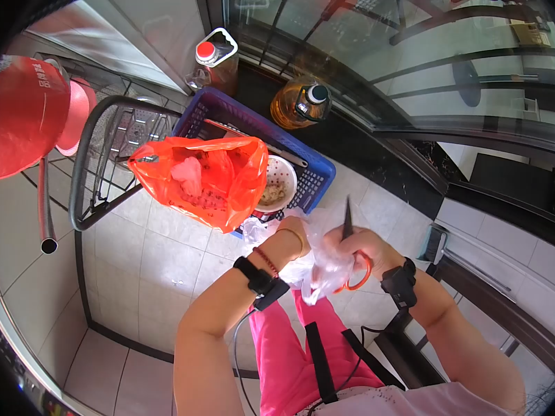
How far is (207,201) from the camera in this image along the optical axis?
649 millimetres

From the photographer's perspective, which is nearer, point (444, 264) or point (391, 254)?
point (391, 254)

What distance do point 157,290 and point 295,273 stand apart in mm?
900

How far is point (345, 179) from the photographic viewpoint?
924 mm

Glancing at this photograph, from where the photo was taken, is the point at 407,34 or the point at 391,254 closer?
the point at 391,254

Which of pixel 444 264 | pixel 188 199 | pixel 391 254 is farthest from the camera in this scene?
pixel 444 264

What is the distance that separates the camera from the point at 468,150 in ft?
3.287

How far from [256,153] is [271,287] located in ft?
0.963

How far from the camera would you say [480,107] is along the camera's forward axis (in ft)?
2.983

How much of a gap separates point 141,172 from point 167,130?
0.370m

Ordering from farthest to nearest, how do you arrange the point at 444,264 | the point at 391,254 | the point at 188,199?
the point at 444,264, the point at 188,199, the point at 391,254

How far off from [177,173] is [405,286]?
2.019 feet

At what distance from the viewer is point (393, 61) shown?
74.5 cm

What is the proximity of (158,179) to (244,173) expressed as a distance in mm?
204

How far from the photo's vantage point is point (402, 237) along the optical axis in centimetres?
111.7

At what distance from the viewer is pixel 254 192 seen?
492 millimetres

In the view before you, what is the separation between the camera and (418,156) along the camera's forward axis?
954 mm

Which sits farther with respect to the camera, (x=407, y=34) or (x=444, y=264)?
(x=444, y=264)

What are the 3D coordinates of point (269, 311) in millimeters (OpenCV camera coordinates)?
(-27, 299, 565)

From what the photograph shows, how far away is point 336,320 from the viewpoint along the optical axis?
548 mm

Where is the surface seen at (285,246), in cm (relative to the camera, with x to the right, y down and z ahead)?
(1.3, 6.2, 34.4)

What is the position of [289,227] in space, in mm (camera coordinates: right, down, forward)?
(21, 34, 371)

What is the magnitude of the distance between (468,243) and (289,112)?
129.6cm
